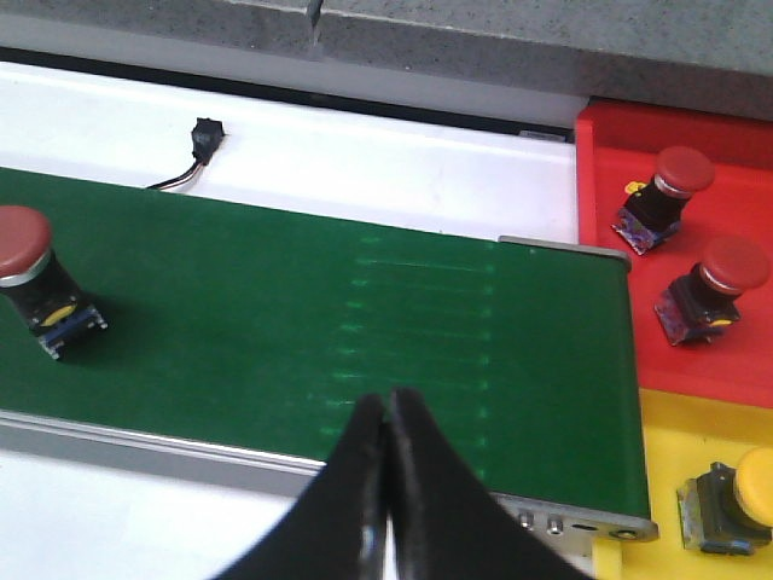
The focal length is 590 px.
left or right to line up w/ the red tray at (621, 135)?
With respect to the fingers, the red tray at (621, 135) is located on the right.
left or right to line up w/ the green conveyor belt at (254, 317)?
With respect to the fingers, the green conveyor belt at (254, 317) is located on the left.
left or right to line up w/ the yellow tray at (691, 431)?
With respect to the fingers, the yellow tray at (691, 431) is located on the right.
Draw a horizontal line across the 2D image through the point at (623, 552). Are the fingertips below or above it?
The fingertips appear above the point at (623, 552) in the 2D image.
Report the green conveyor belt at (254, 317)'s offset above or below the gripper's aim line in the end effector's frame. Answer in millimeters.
The up/down offset of the green conveyor belt at (254, 317) from the tool axis, in gripper coordinates, is 63 mm down.
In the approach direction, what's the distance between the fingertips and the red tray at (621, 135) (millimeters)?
Ignoring sideways offset, the red tray at (621, 135) is ahead of the fingertips along the tool axis by 403 mm.
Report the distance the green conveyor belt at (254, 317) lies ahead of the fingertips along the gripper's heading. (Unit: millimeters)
The axial distance from the jaws to the green conveyor belt at (254, 317) is 195 mm.
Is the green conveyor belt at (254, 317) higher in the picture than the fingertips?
Yes.
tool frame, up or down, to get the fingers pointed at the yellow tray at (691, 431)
For pointing at the yellow tray at (691, 431), the required vertical shift in the gripper's frame is down.
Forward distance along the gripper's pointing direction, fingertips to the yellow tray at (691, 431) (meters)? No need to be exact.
The along-axis distance from the fingertips to the yellow tray at (691, 431) works out to 0.21 m.
